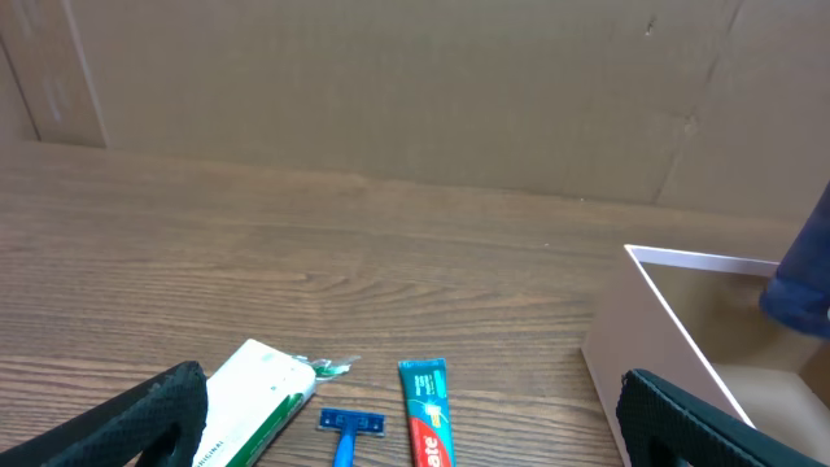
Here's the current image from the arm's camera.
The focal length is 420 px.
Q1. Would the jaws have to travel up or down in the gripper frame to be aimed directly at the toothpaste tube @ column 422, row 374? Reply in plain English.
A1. In the gripper's frame, pointing straight at the toothpaste tube @ column 422, row 374 requires the gripper to move down.

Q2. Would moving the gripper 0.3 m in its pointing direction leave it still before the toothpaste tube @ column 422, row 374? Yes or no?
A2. no

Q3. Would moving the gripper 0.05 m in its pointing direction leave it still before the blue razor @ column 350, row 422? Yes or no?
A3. yes

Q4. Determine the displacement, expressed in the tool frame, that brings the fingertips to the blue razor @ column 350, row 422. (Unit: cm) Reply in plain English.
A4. Measured from the fingertips in the gripper frame, the blue razor @ column 350, row 422 lies 4.0 cm left, 14.6 cm down and 11.2 cm forward.

